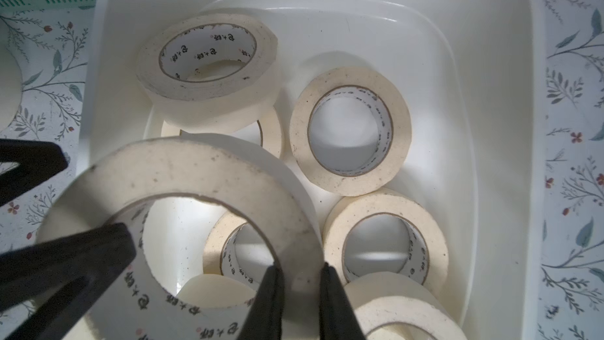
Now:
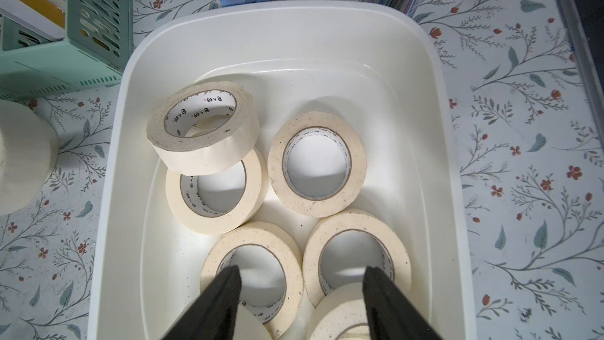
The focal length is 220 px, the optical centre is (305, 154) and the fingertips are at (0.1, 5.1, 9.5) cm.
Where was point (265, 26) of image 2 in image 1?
out of view
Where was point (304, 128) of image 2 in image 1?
[338, 86]
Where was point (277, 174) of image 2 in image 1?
[300, 141]
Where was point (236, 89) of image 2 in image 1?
[255, 26]
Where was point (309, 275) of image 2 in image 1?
[331, 259]
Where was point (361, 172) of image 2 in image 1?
[403, 148]
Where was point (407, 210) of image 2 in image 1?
[446, 195]
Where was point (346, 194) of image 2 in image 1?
[382, 171]
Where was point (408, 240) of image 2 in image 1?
[445, 229]
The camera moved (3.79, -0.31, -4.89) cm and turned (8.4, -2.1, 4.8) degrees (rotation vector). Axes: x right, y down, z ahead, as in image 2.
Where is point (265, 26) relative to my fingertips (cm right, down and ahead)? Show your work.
Match in image 1: out of view, so can't triangulate
Depth by eye ≈ 26.7 cm
Right of the camera ≈ -4.8 cm
Down from the camera ≈ -14.5 cm
Offset = (right, down, depth) − fingertips = (-4.8, -14.5, 26.7) − (0.1, 5.1, 9.5) = (-4.9, -19.6, 17.2) cm
Is that point where the fingertips would close? no
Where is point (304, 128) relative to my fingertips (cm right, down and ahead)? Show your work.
Match in image 1: (338, 86)
Lens distortion: small
Corrected for the turn = (338, 86) rotated by (-8.4, 2.1, -4.8) degrees = (341, 117)
Parallax in x = 341 − 304 = 37 px
Pixels from centre = 341 − 305 = 36 px
Depth = (focal length × move right − pixels from centre × move ahead) ÷ parallax = (220 × 3.79 − 36 × (-4.89)) ÷ 37 = (833.8 − (-176.04)) ÷ 37 = 1009.84 ÷ 37 = 27.3 cm
Right of the camera ≈ -0.1 cm
Down from the camera ≈ -3.0 cm
Offset = (right, down, depth) − fingertips = (-0.1, -3.0, 27.3) − (0.1, 5.1, 9.5) = (-0.2, -8.1, 17.8) cm
Is that point where the fingertips would close? no
